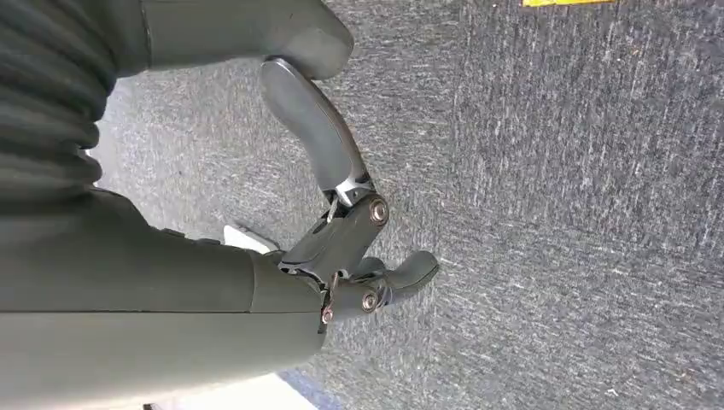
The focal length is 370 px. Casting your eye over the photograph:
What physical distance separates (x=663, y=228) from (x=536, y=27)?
12.58 inches

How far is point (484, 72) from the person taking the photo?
0.57 meters

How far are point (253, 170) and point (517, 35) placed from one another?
79.9 cm

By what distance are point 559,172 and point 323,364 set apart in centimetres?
86.5

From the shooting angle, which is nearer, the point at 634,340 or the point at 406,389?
the point at 634,340

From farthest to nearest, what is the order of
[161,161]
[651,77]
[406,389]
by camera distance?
1. [161,161]
2. [406,389]
3. [651,77]

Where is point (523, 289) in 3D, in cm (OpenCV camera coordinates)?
(27.6, 13.9, 62.8)

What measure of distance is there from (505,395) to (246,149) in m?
0.90

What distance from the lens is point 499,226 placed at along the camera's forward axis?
0.63 metres

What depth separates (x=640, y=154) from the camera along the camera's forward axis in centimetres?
47.5

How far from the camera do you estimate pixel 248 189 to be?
113.7 cm

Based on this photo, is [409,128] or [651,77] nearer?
[651,77]

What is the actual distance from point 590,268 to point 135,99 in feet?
5.68

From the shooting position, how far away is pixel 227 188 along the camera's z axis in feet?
4.03

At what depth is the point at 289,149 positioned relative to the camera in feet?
3.15

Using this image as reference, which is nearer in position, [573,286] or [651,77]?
[651,77]

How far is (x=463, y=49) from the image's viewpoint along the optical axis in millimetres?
588

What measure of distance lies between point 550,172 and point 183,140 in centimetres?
124.4

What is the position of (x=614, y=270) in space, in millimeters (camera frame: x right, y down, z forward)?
(365, 91, 530)

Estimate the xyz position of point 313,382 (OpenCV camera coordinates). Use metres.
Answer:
(-0.154, 0.554, 1.165)

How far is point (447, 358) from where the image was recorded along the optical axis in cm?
77.8

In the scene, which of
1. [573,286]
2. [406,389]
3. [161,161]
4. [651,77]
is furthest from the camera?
[161,161]

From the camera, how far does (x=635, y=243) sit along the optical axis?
505mm
